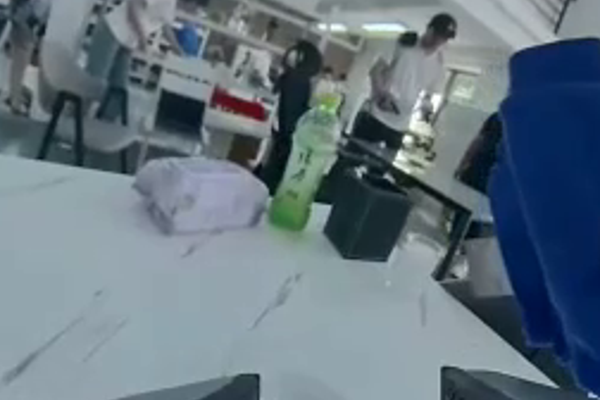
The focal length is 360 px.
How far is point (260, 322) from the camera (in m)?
0.333
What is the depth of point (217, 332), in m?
0.298
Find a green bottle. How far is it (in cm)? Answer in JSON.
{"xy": [317, 132], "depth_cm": 50.3}
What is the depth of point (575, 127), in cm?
12.1
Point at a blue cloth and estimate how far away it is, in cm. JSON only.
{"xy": [582, 153], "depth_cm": 12.0}
